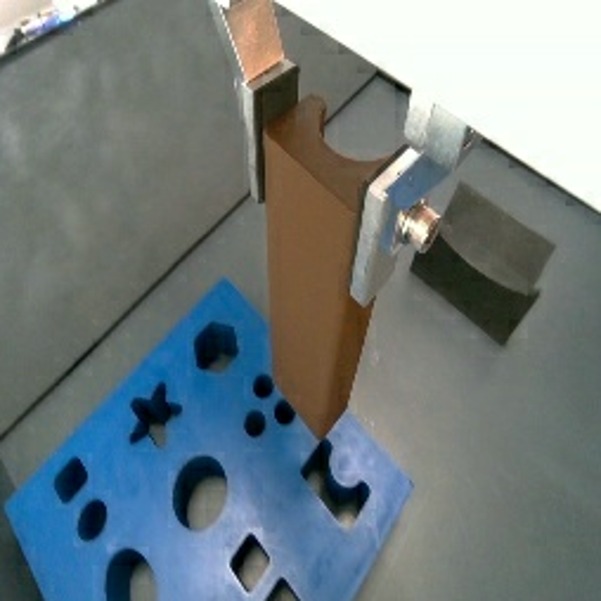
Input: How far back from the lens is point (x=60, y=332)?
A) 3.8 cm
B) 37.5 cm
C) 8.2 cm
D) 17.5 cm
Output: B
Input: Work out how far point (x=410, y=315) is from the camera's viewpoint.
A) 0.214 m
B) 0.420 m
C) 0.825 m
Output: B
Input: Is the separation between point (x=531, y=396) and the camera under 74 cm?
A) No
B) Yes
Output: B
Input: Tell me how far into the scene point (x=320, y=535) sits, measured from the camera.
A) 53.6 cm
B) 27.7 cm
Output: B
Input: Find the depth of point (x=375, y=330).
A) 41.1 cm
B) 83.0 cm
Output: A
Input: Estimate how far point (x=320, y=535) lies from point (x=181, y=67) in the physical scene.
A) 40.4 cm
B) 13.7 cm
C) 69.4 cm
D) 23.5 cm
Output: A
